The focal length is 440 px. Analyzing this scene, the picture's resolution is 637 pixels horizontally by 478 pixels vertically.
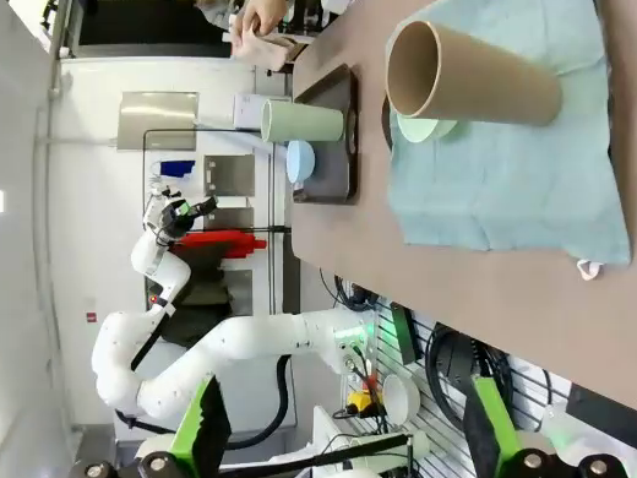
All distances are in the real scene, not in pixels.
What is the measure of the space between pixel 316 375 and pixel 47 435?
2.791m

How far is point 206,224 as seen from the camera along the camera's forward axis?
450.5cm

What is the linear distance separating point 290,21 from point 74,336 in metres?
3.664

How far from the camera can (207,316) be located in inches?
165.12

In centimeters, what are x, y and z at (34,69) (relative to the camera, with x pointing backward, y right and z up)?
(-320.7, -253.7, 153.8)

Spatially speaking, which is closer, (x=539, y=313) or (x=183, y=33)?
(x=539, y=313)

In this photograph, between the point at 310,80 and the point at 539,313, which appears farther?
the point at 310,80

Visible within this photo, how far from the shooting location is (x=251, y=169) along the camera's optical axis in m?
4.599

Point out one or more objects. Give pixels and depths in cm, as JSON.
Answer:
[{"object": "tan cup", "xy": [474, 72], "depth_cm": 32.4}, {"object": "teal mat", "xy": [517, 190], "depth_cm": 43.9}]

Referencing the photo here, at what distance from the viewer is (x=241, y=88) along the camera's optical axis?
177.43 inches

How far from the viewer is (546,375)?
57.4cm

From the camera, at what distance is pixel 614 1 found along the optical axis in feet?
0.985

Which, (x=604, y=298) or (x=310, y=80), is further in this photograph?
(x=310, y=80)

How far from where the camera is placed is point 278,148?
4.675 meters

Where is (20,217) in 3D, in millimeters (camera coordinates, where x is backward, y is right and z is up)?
(-3269, -2601, 218)

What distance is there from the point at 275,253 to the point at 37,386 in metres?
2.815

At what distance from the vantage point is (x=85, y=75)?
3939 millimetres

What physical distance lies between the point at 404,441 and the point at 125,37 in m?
4.662
